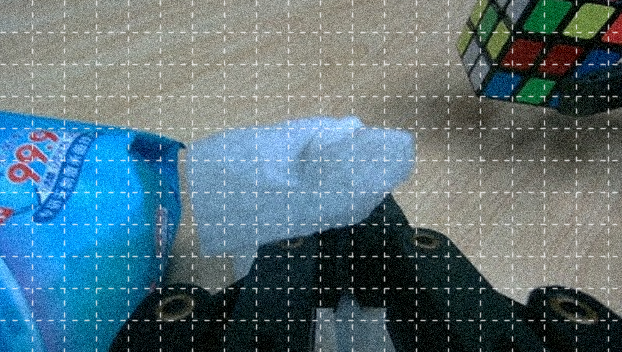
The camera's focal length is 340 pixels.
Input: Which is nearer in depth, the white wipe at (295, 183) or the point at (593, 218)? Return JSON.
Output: {"answer": "white wipe at (295, 183)"}
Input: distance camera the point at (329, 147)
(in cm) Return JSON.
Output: {"answer_cm": 8.9}
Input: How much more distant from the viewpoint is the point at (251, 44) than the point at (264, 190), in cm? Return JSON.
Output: {"answer_cm": 19.2}
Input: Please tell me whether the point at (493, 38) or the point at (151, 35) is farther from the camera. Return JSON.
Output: {"answer": "point at (151, 35)"}
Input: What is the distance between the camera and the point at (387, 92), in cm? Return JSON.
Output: {"answer_cm": 25.5}
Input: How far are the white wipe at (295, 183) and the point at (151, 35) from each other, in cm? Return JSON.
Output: {"answer_cm": 24.7}
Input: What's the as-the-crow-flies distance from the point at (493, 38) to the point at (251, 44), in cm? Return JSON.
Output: {"answer_cm": 17.7}
